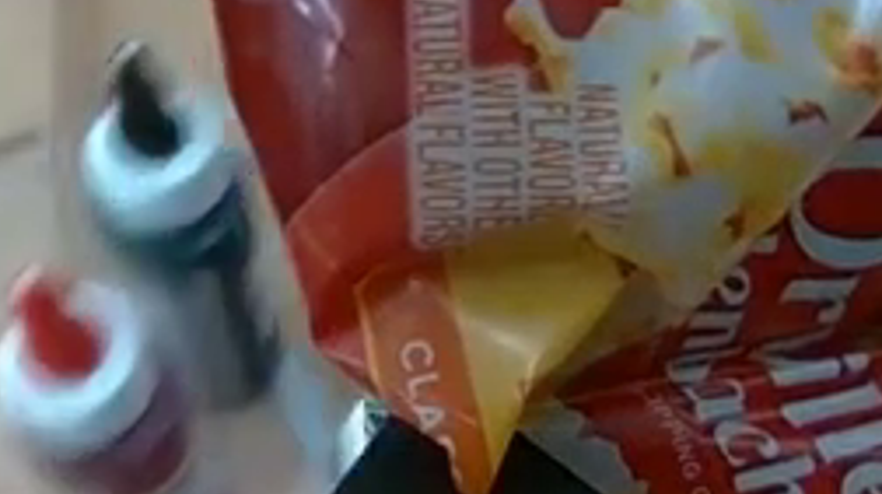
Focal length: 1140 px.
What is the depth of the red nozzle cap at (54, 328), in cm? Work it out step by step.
Real size ≈ 2.1 cm
Edge pixels: (25, 273), (79, 376)
Apparent size = √((79 − 25)² + (376 − 273)²) = 116 px
Distance = focal length × real size ÷ apparent size = 1140 × 2.1 ÷ 116 = 20.6 cm
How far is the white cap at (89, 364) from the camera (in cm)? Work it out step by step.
Real size ≈ 3.0 cm
Edge pixels: (4, 418), (146, 329)
Apparent size = √((146 − 4)² + (418 − 329)²) = 168 px
Distance = focal length × real size ÷ apparent size = 1140 × 3.0 ÷ 168 = 20.4 cm
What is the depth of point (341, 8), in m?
0.091
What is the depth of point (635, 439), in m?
0.111
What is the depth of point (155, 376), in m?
0.217
